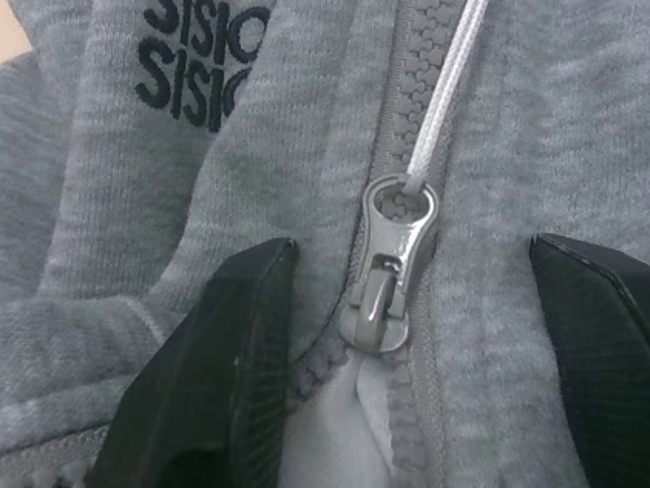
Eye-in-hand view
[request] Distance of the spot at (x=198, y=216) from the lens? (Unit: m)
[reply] about 0.103 meters
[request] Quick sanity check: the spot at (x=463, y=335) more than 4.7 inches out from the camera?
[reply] no
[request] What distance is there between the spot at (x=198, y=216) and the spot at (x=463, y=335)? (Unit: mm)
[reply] about 47 millimeters
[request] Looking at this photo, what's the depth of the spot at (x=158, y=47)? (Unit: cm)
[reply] about 11.0 centimeters
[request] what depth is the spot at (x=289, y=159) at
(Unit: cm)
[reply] about 10.5 centimeters
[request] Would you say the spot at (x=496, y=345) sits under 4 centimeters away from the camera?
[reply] no
